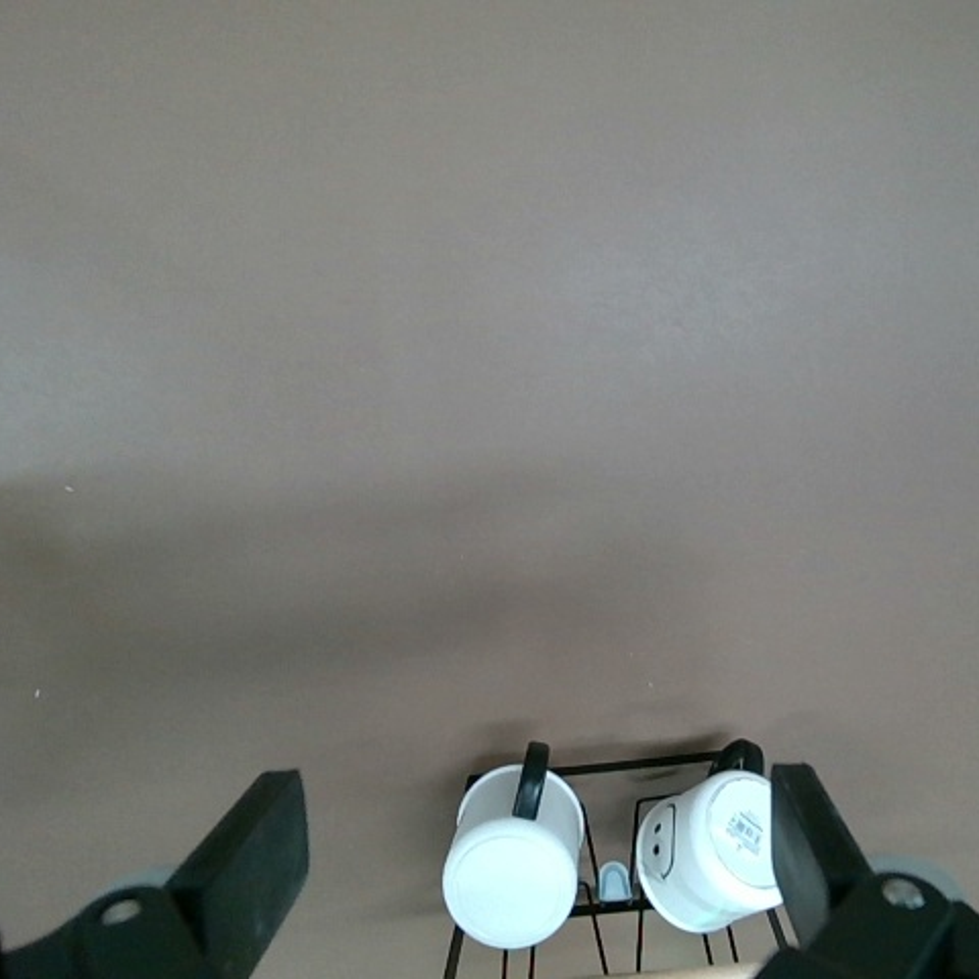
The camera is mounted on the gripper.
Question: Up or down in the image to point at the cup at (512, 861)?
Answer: Down

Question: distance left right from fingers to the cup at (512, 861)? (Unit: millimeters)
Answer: Left by 37 mm

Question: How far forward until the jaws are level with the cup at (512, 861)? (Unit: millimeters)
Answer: 310 mm

